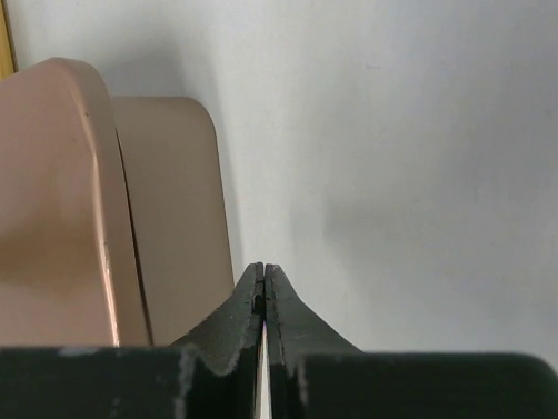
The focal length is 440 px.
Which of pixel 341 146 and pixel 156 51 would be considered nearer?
pixel 341 146

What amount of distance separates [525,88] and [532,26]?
0.053ft

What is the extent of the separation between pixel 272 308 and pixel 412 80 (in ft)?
0.287

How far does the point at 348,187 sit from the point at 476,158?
1.78 inches

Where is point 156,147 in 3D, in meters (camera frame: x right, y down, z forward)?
(-0.049, -0.025, 0.172)

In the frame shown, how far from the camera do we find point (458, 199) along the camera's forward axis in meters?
0.140

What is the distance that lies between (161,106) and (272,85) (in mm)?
48

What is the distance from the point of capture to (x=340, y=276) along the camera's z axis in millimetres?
172

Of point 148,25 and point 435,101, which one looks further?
point 148,25

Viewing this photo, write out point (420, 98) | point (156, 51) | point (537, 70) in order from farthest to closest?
point (156, 51) → point (420, 98) → point (537, 70)

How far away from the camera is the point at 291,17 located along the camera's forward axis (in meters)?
0.162

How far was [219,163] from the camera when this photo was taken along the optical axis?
0.200m

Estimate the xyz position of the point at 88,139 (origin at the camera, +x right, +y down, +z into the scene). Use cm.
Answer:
(-6.8, -2.5, 15.4)

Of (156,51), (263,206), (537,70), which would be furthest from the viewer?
(156,51)

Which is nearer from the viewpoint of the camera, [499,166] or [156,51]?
[499,166]

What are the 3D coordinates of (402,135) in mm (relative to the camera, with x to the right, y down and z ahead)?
(41, -25, 146)

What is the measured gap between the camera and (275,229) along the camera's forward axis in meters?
0.188

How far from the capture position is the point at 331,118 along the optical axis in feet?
0.528

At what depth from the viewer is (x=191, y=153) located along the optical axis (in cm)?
18.7

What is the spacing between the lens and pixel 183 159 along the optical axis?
18.4 cm

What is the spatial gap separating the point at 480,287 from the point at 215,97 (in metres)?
0.130

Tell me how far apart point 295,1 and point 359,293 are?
11.2 cm

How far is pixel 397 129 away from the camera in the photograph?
0.482 feet
